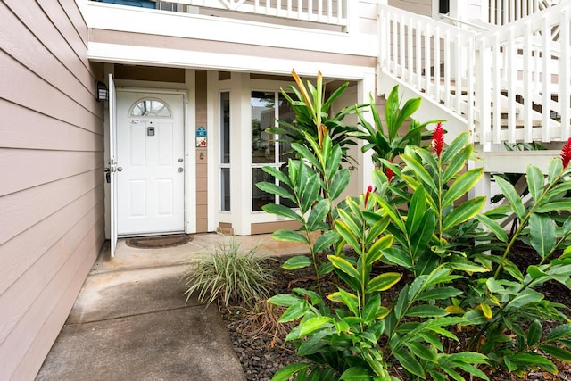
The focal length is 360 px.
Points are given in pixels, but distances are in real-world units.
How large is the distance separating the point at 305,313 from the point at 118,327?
1.69 meters

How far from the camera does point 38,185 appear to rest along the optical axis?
1.92 meters

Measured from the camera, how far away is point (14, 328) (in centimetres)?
156

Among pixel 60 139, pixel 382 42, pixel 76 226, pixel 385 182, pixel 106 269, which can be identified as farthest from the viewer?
pixel 382 42

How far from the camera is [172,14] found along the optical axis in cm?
359

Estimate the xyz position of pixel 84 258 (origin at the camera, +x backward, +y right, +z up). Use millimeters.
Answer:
(-3115, -1730, -583)

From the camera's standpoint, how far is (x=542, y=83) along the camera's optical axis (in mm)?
2551

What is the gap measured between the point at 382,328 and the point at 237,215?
150 inches

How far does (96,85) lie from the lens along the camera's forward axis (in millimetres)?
3943

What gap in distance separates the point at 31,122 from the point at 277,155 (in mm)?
3487

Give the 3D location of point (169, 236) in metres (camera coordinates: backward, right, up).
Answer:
(-4.77, -1.53, -0.61)

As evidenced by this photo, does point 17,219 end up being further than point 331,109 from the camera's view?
No

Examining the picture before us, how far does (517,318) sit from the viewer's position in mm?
1665

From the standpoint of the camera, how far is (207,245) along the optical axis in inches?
172

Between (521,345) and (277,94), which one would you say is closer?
(521,345)

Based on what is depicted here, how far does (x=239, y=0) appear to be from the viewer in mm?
3842

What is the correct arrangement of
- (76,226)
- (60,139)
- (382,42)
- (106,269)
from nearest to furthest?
(60,139)
(76,226)
(106,269)
(382,42)

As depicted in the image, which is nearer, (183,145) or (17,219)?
(17,219)

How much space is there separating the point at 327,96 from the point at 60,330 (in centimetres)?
450

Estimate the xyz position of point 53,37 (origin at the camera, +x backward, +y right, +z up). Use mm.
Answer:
(-2197, -1410, 931)

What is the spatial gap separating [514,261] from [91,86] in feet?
14.9

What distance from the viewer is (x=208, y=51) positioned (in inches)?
149

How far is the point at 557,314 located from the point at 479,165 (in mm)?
2272
